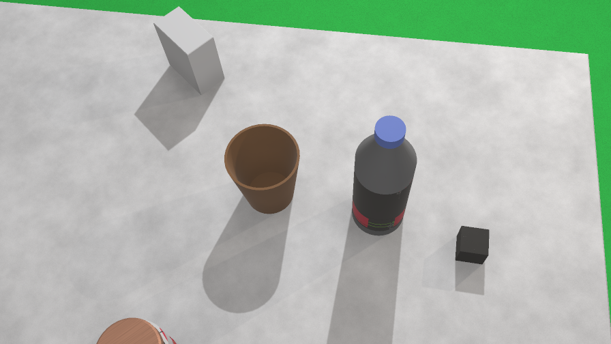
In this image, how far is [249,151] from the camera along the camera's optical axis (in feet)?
2.374

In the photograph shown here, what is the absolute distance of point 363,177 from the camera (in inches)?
24.02

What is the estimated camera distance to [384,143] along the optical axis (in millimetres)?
566

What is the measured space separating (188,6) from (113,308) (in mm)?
1431

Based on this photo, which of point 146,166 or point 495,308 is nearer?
point 495,308

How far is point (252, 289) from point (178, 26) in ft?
1.177

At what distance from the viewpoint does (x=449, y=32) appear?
183.1cm

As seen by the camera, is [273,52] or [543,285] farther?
[273,52]

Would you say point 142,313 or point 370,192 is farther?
point 142,313

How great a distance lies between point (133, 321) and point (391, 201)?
293 millimetres

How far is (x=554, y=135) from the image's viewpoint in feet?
2.559

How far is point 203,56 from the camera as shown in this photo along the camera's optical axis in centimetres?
78.3

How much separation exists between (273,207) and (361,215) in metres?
0.108

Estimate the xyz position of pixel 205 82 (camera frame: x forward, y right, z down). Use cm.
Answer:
(82.4, -14.0, -12.5)

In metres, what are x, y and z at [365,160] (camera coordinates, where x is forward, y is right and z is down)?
(0.601, 0.062, -0.012)

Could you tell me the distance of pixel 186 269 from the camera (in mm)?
716

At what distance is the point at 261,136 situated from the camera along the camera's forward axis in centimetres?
71.0
